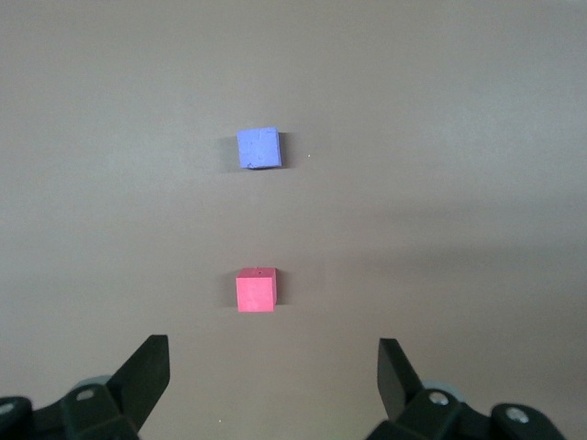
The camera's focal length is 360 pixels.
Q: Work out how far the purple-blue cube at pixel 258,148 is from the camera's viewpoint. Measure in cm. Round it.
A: ~56cm
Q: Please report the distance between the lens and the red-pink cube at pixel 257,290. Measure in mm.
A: ~591mm
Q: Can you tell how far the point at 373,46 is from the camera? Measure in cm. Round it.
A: ~59cm
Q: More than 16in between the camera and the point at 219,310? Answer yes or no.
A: Yes
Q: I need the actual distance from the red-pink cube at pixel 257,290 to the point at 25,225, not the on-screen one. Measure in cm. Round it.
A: ~45cm
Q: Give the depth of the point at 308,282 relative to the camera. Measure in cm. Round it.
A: ~65cm
